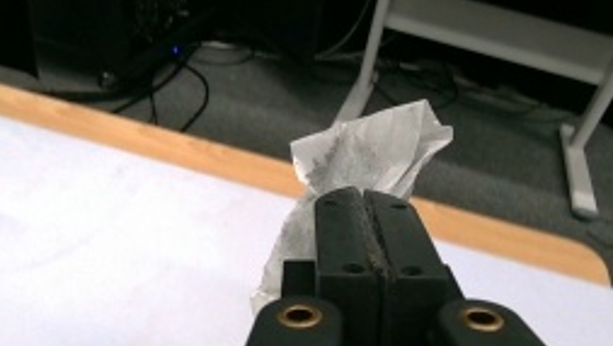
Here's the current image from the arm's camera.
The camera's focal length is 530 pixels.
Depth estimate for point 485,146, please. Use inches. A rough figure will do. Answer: About 69 in.
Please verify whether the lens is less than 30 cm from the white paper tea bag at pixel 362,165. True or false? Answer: True.
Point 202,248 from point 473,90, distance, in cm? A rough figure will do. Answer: About 189 cm.
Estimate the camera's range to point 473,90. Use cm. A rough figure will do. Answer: About 205 cm.
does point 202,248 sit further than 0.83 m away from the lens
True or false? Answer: False.
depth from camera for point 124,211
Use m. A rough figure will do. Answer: About 0.35 m.
